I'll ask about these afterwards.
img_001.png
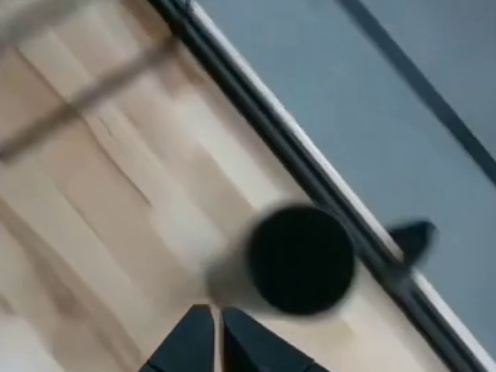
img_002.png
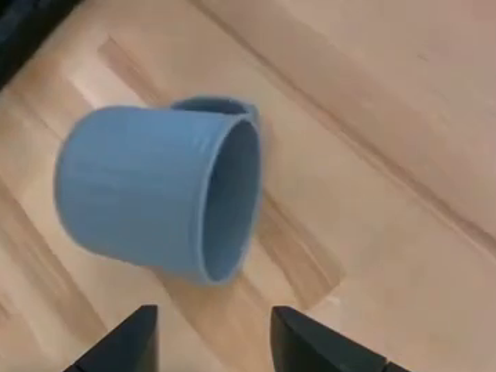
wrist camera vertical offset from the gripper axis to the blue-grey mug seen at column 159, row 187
Up: 0.010m
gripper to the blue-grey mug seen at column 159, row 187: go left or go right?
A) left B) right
A
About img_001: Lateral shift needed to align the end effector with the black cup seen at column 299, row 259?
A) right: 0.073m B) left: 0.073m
A
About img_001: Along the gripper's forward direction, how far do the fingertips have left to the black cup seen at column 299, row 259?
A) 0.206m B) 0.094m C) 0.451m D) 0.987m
A
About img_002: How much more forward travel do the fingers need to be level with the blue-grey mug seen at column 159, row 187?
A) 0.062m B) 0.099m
B
